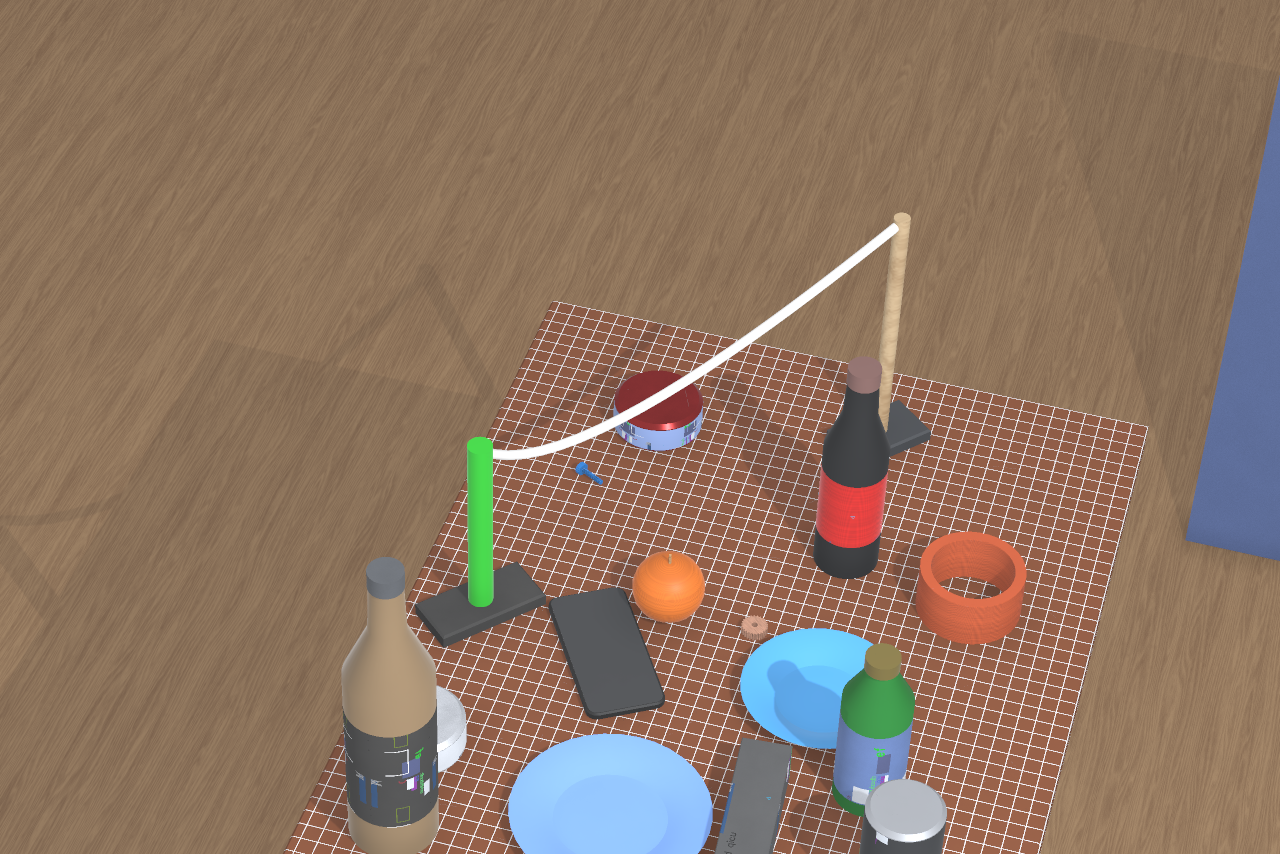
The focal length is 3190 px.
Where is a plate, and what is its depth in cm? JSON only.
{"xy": [610, 799], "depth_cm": 270.4}
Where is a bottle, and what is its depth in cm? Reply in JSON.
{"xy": [872, 728], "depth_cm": 262.9}
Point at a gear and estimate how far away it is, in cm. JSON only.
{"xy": [754, 627], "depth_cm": 285.4}
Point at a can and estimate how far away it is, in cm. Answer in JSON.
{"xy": [663, 418], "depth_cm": 301.6}
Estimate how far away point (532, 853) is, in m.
2.65
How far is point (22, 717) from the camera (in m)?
3.96
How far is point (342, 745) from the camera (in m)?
2.75
